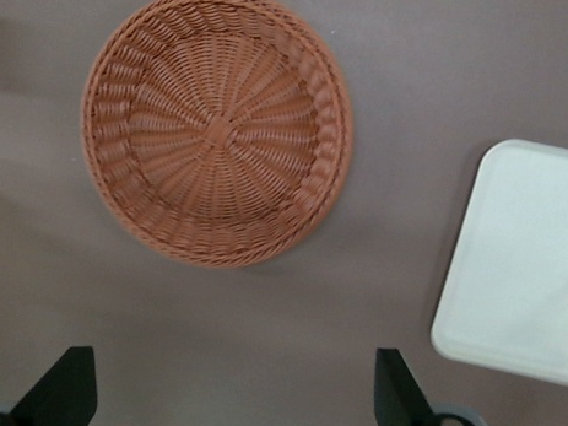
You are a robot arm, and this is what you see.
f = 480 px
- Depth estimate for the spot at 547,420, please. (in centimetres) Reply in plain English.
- Looks like 59.7 cm.
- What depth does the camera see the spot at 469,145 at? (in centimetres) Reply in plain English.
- Looks like 53.2 cm.
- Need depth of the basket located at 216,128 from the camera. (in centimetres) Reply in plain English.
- Somewhere near 54.1 cm.
